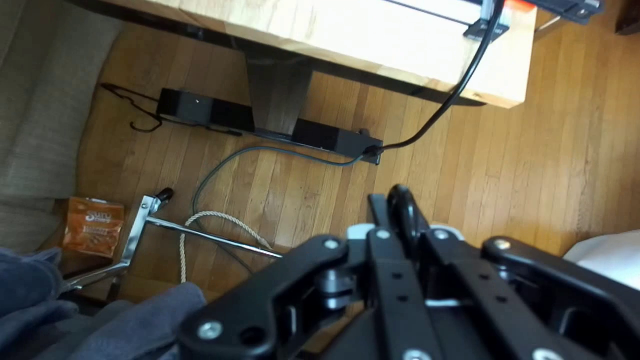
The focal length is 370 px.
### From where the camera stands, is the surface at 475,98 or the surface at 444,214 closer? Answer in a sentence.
Out of the surface at 475,98 and the surface at 444,214, closest to the camera is the surface at 475,98.

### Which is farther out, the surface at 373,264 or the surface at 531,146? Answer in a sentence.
Between the surface at 373,264 and the surface at 531,146, the object deeper in the scene is the surface at 531,146.

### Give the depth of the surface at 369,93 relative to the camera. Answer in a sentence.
The camera depth at the surface at 369,93 is 46.4 inches.

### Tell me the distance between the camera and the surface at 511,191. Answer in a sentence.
The surface at 511,191 appears at a camera distance of 48.3 inches.

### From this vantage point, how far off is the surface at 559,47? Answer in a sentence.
The distance between the camera and the surface at 559,47 comes out to 51.3 inches.

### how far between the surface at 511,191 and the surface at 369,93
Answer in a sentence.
The Euclidean distance from the surface at 511,191 to the surface at 369,93 measures 22.7 inches.

